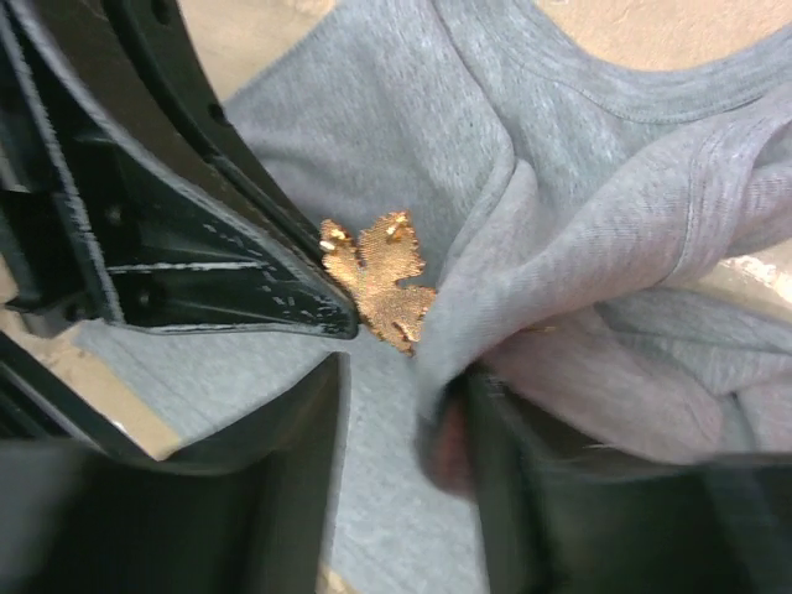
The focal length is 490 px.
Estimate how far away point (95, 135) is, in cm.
13.5
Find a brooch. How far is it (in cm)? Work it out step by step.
Position in the image: (378, 279)
Opposite edges: (363, 230), (403, 353)
Span in pixels = sqrt((403 - 363)**2 + (353 - 230)**2) = 129 px
True span ~ 4.0 cm
Depth = focal length * true span / span in pixels = 490 * 4.0 / 129 = 15.2 cm
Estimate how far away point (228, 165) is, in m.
0.151
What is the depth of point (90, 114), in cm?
12.5
